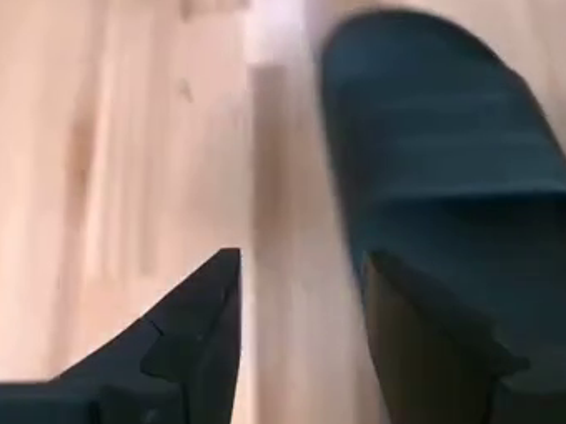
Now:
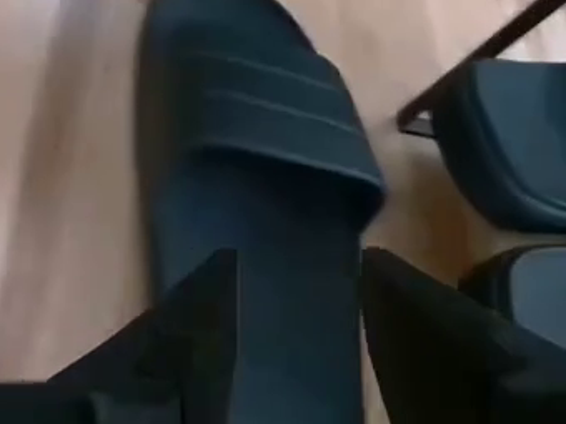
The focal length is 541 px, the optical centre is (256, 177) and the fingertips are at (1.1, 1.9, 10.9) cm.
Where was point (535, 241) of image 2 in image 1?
out of view
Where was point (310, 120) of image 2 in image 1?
[485, 145]
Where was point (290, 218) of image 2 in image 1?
[493, 236]
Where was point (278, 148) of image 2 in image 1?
[454, 184]
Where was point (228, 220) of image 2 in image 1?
[431, 251]
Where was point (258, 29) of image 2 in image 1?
[427, 56]
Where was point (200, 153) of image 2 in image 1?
[378, 205]
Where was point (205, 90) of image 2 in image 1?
[372, 144]
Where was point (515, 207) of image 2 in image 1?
out of view
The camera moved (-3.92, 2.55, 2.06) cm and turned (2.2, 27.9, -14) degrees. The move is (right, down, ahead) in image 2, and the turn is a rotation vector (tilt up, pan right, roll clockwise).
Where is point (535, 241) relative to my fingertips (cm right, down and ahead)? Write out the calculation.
In image 1: out of view, so can't triangulate
Estimated depth ≈ 23.7 cm
Right of the camera = (x - centre x) · depth / focal length = (535 - 256) · 23.7 / 541 = 12.2 cm
Down from the camera = (y - centre y) · depth / focal length = (241 - 177) · 23.7 / 541 = 2.8 cm
Offset = (right, down, depth) - fingertips = (12.2, 2.8, 23.7) - (1.1, 1.9, 10.9) = (11.1, 0.9, 12.8) cm
Between the fingers? no
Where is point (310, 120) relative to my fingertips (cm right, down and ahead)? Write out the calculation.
In image 1: (485, 145)
Lens distortion: small
With the camera's turn undone = (485, 145) rotated by (-2.2, -27.9, 14) degrees = (210, 189)
Disparity in x = 210 - 310 = -100 px
Pixels from centre = 210 - 256 = -46 px
Depth = (focal length · move right - pixels from centre · move ahead) / disparity = (541 · (-3.92) - (-46) · 2.06) / (-100) = (-2120.72 - (-94.76)) / (-100) = -2025.96 / (-100) = 20.3 cm
Right of the camera = (x - centre x) · depth / focal length = (310 - 256) · 20.3 / 541 = 2.0 cm
Down from the camera = (y - centre y) · depth / focal length = (120 - 177) · 20.3 / 541 = -2.1 cm
Offset = (right, down, depth) - fingertips = (2.0, -2.1, 20.3) - (1.1, 1.9, 10.9) = (0.9, -4.0, 9.4) cm
Between the fingers? no
